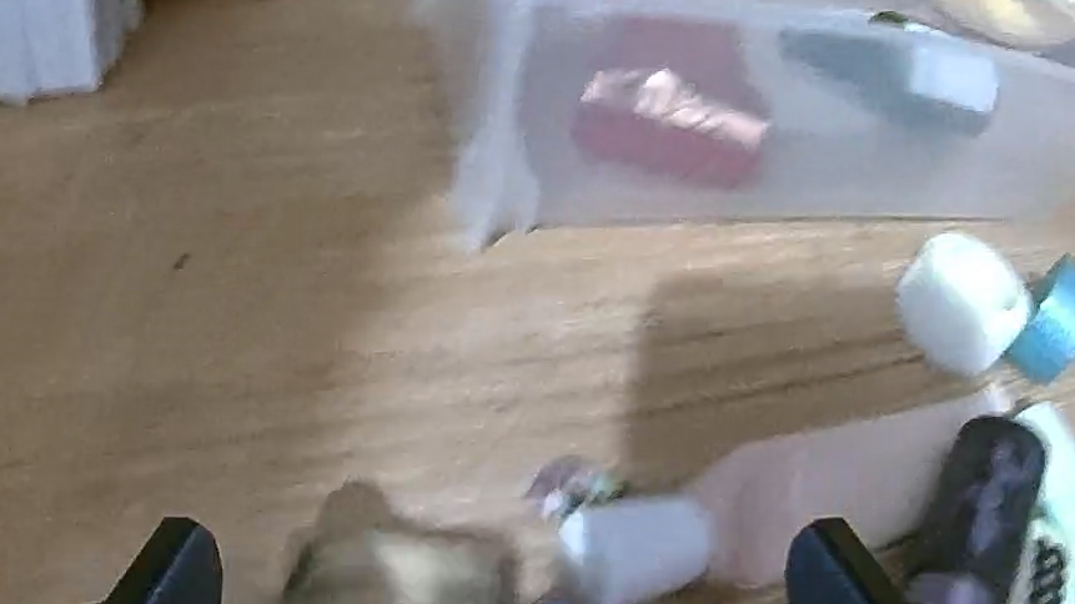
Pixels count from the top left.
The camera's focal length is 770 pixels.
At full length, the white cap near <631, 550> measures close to 29 mm.
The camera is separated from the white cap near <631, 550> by 134 mm.
